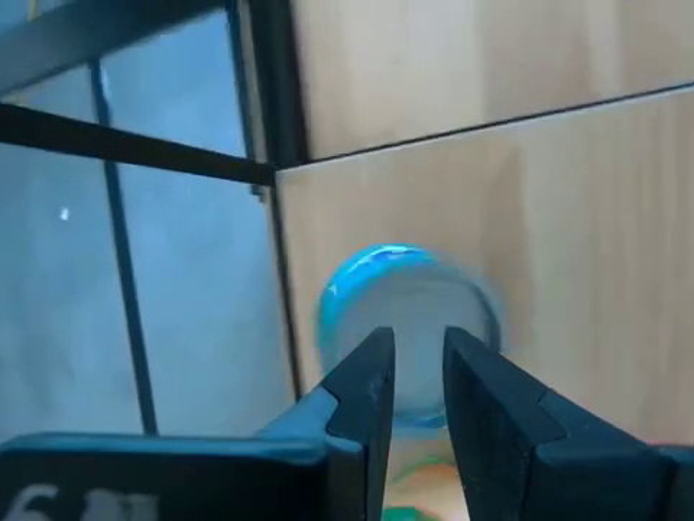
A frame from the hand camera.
Q: How far ahead along the tool axis is the teal-labelled can at (392,303) from the TCP? Use a full sentence.
A: Moving straight along its axis, the tool tip reaches the level of the teal-labelled can at (392,303) after 5.5 centimetres.
